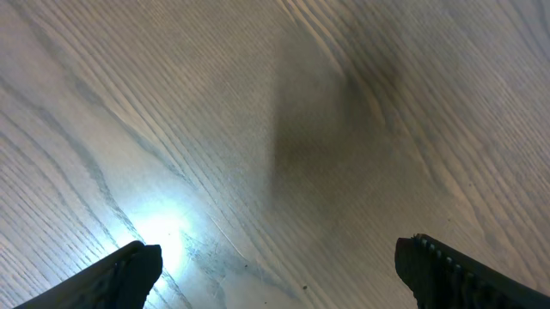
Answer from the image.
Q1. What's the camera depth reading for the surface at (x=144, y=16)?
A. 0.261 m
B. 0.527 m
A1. A. 0.261 m

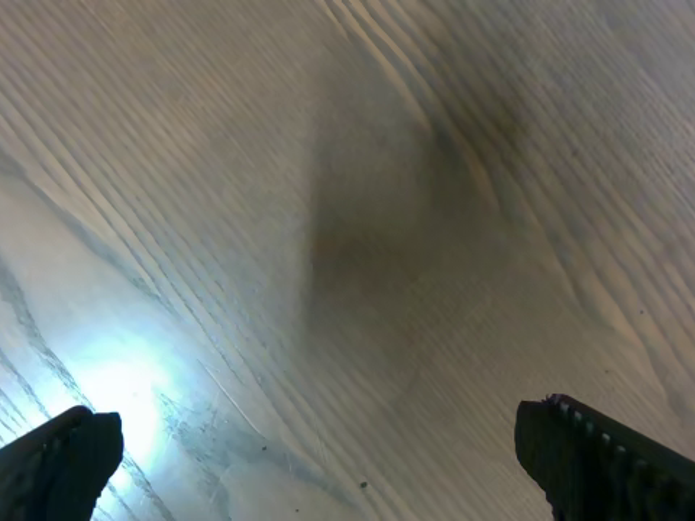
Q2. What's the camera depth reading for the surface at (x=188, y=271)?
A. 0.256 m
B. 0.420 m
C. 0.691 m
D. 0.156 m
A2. A. 0.256 m

